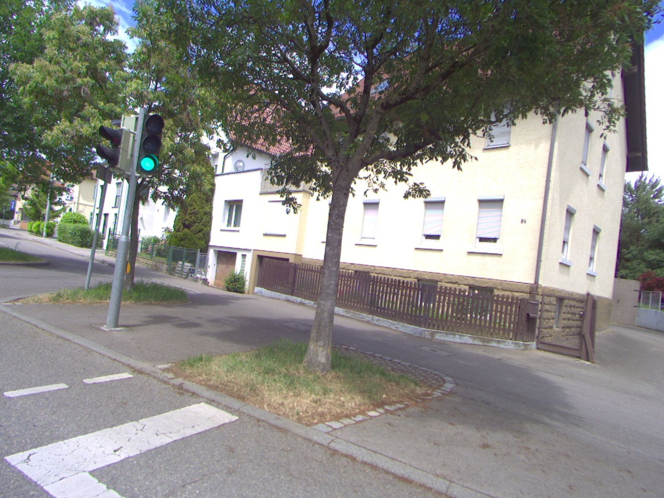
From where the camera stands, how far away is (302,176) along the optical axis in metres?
7.01

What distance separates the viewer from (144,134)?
20.4 ft

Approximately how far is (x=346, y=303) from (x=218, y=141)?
7.30 m

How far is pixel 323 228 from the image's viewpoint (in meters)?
17.7

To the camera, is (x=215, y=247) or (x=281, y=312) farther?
(x=215, y=247)

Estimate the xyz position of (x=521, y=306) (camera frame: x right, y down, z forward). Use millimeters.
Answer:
(4953, 1455, 10729)

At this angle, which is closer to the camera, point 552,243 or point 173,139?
point 173,139

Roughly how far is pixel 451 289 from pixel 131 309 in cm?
934

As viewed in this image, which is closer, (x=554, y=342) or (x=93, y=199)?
(x=554, y=342)

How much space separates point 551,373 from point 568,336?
5951 mm

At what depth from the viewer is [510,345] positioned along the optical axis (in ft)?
34.6

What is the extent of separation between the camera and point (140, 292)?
389 inches

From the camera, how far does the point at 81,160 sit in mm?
16642

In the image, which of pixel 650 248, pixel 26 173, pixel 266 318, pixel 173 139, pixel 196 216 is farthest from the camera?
pixel 650 248

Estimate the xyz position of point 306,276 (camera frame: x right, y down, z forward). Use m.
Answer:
(-0.87, 0.90, 13.89)

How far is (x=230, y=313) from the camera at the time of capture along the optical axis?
31.9ft

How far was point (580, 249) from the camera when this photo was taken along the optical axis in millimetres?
13696

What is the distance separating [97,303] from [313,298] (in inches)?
268

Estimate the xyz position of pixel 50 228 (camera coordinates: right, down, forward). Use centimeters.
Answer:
(-2929, -202, 4235)

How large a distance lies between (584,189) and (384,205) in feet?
21.6

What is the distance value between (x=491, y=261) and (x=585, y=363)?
11.8 feet

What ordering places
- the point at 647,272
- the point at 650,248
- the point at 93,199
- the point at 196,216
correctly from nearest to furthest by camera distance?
the point at 196,216
the point at 647,272
the point at 650,248
the point at 93,199

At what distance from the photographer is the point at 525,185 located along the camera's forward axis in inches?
474
